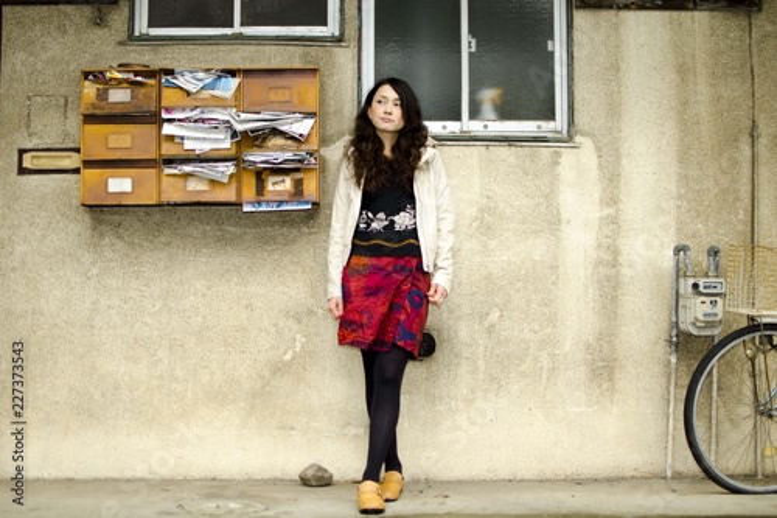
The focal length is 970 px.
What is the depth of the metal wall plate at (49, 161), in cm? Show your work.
Opposite edges: (17, 162), (80, 161)
True size ~ 34.8 cm
Size in the image = sqrt((80 - 17)**2 + (162 - 161)**2) = 63 px
Distance from the camera = focal length * true size / size in the image = 970 * 34.8 / 63 = 535.8 cm
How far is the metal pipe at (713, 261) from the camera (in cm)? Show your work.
Opposite edges: (713, 245), (712, 276)
True size ~ 17.4 cm
Size in the image = sqrt((713 - 712)**2 + (276 - 245)**2) = 31 px
Distance from the camera = focal length * true size / size in the image = 970 * 17.4 / 31 = 544.5 cm
